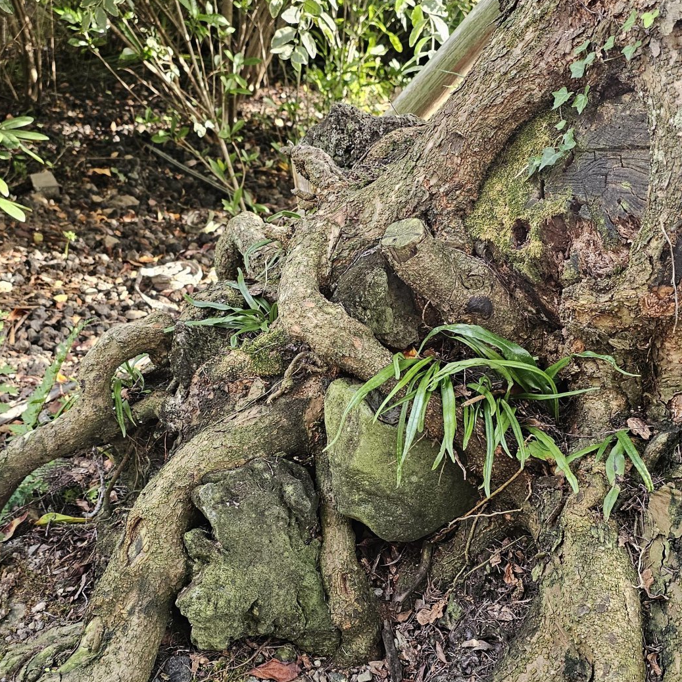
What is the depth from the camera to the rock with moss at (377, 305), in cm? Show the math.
Edge pixels: (347, 268), (418, 340)
Physical span across the line of sight ~ 31.8 cm
Span in pixels = sqrt((418 - 347)**2 + (340 - 268)**2) = 101 px
Focal length ~ 820 px
Depth = focal length * physical span / span in pixels = 820 * 31.8 / 101 = 258.2 cm
